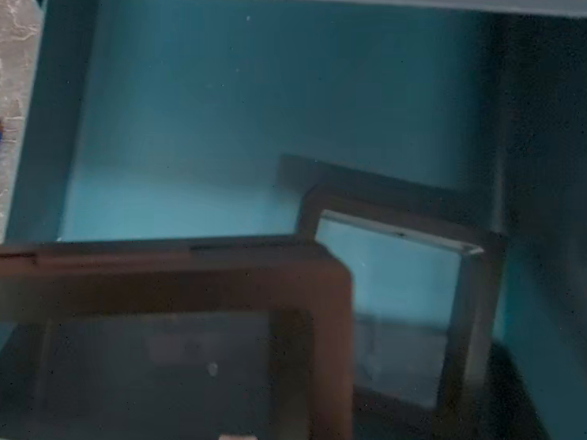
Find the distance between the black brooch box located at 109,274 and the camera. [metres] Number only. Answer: 0.07
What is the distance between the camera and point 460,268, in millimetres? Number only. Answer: 238
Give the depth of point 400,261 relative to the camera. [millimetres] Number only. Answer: 237
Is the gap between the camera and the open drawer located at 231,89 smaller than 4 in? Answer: Nope
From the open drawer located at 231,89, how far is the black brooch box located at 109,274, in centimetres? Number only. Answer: 18
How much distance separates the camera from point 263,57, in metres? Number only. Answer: 0.24
